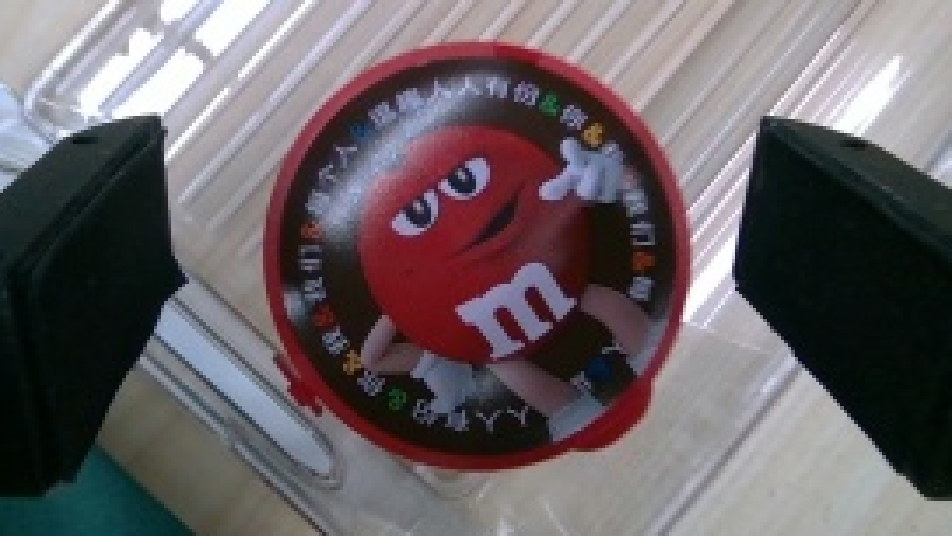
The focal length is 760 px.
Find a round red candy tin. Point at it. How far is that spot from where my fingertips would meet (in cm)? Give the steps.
Where the fingertips would meet: pixel (470, 175), depth ≈ 11.2 cm
Round red candy tin: pixel (477, 260), depth ≈ 11.2 cm
Ahead = object depth - fingertip depth = 11.2 - 11.2 = 0.0 cm
Right of the fingertips ≈ 0.1 cm
Down from the fingertips ≈ 1.3 cm
Total distance = √(ahead² + right² + down²) = √(0.0² + 0.1² + 1.3²) = 1.3 cm
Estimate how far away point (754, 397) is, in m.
0.190
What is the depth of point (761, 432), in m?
0.189
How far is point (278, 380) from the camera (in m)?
0.189
